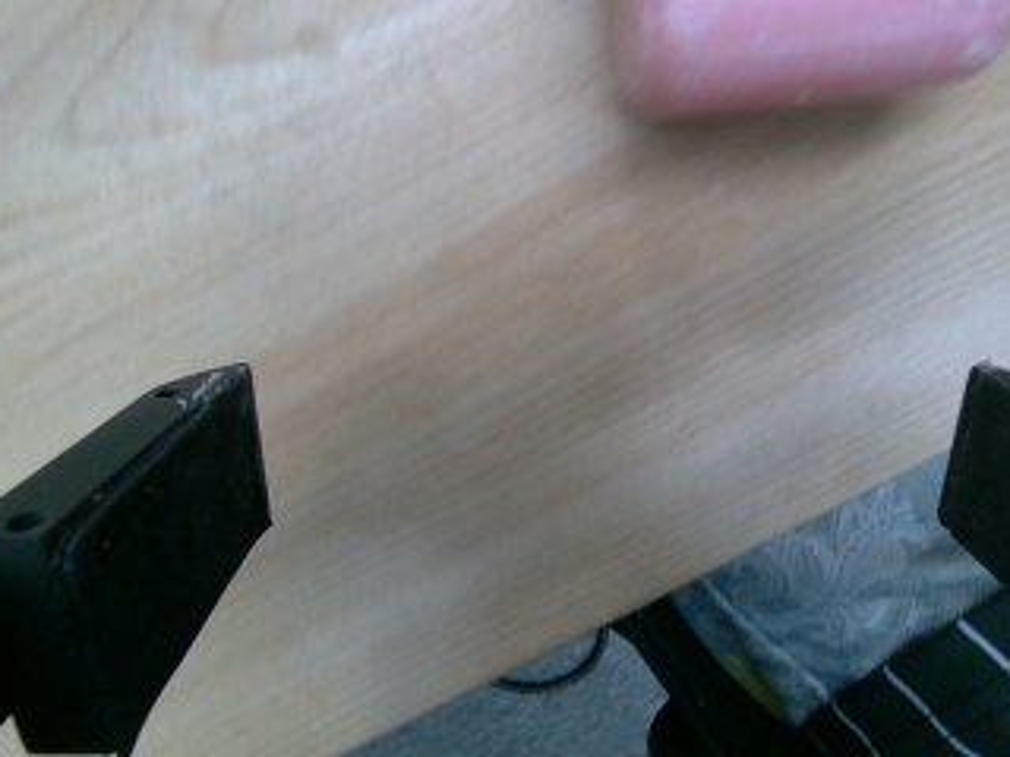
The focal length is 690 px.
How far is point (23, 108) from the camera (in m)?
0.12
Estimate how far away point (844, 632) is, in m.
0.19
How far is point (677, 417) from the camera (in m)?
0.13
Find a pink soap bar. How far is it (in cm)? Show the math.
Pixel: (718, 55)
Opposite edges: (620, 58), (995, 58)
Apparent size = 995 − 620 = 375 px
Actual size ≈ 5.0 cm
Distance from the camera = focal length × actual size ÷ apparent size = 690 × 5.0 ÷ 375 = 9.2 cm
